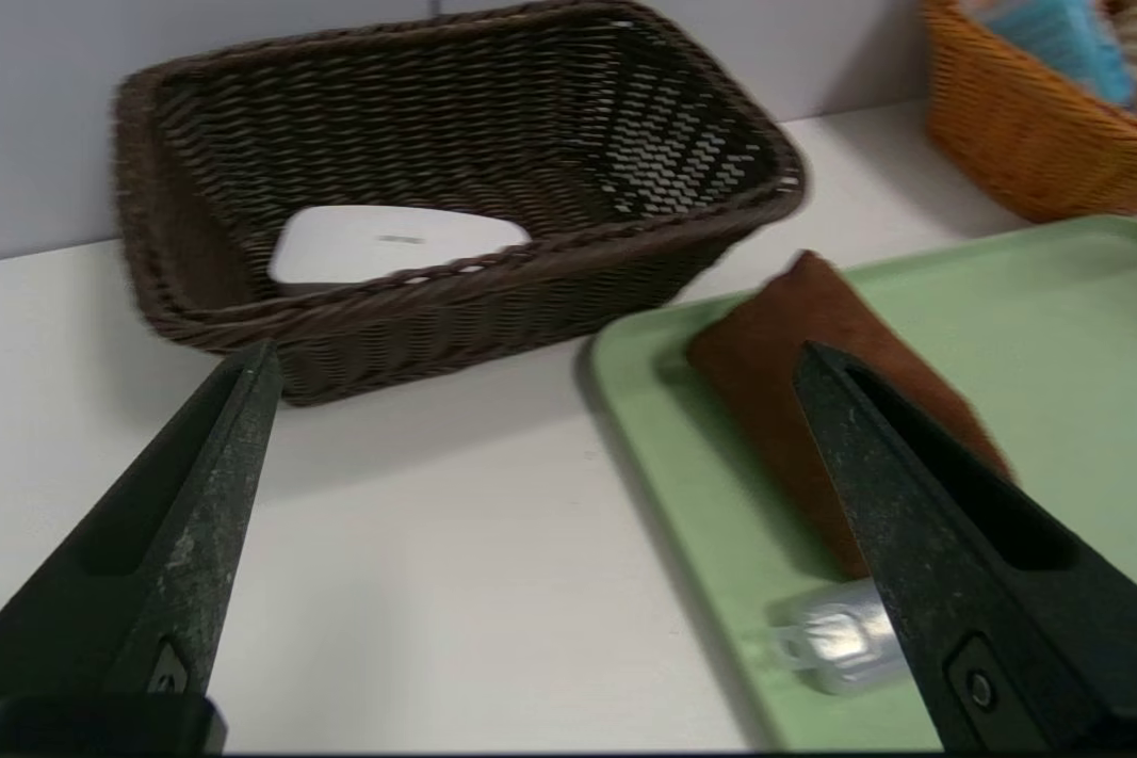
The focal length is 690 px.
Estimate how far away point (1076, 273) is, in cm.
40.2
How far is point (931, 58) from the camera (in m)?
0.457
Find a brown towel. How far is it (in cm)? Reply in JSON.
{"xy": [806, 307], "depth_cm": 29.9}
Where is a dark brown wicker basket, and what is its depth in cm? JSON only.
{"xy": [546, 115], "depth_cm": 42.9}
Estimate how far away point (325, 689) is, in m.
0.262
